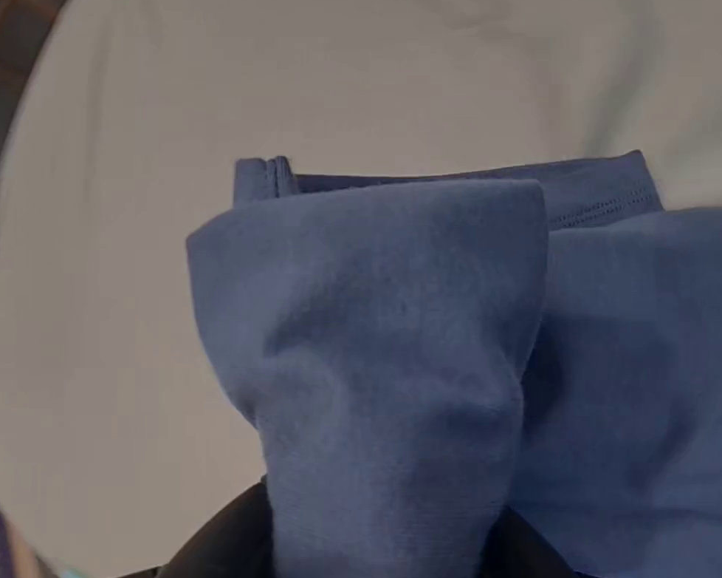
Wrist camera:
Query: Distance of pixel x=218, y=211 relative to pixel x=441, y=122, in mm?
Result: 118 mm.
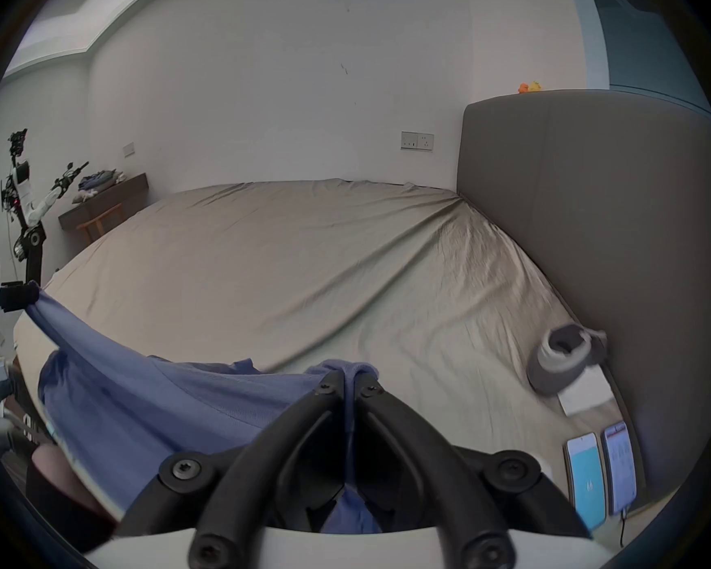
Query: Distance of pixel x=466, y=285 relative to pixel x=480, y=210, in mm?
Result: 584 mm.
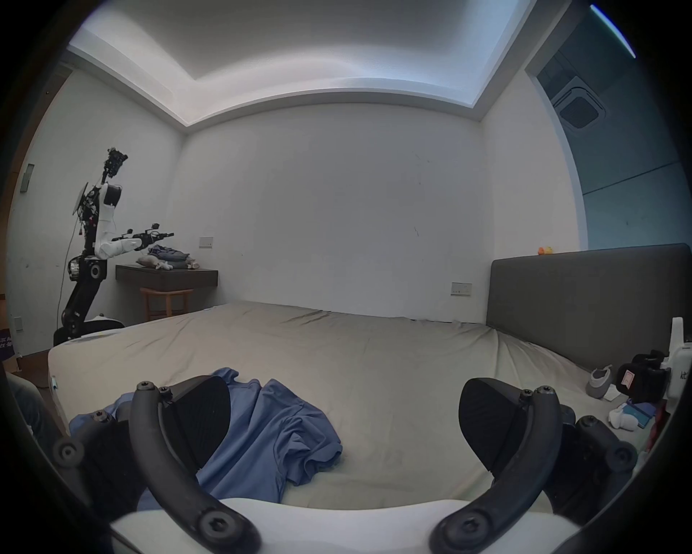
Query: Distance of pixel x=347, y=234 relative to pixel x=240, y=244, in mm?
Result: 886 mm.
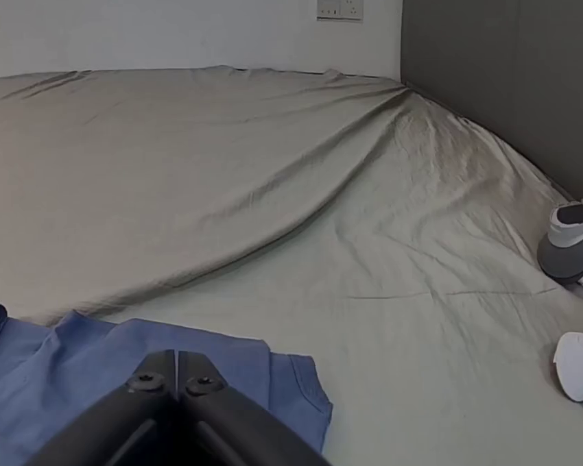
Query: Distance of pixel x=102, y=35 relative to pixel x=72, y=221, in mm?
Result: 1158 mm.
